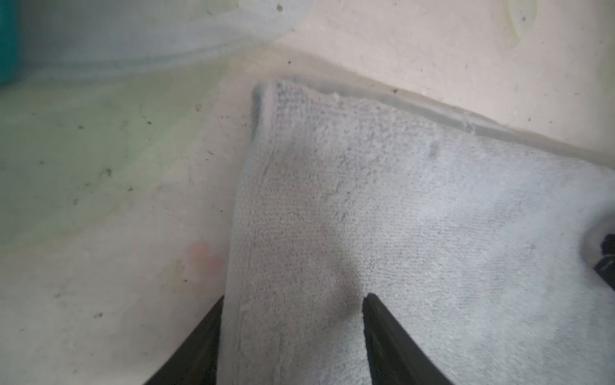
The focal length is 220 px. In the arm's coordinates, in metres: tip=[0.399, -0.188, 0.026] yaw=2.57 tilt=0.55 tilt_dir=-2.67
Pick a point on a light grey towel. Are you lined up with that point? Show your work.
Light grey towel: pixel (449, 197)
Where the gripper would land: (290, 296)
Offset right in the picture ≈ 0.076 m
Offset up in the picture ≈ 0.045 m
Picture right, in the arm's axes = (cos(yaw), sin(yaw)) = (cos(2.57), sin(2.57)) = (-0.841, 0.541)
Picture up, in the arm's axes = (-sin(yaw), cos(yaw)) = (-0.541, -0.841)
Move = offset right × picture right + offset up × picture up = 0.076 × (-0.841, 0.541) + 0.045 × (-0.541, -0.841) = (-0.088, 0.003) m
Target = tip + move = (0.399, -0.188) + (-0.088, 0.003) = (0.311, -0.185) m
Distance to move = √((-0.088)² + 0.003²) = 0.088 m
Lined up (within 0.02 m)? 0.088 ≥ 0.02, so no
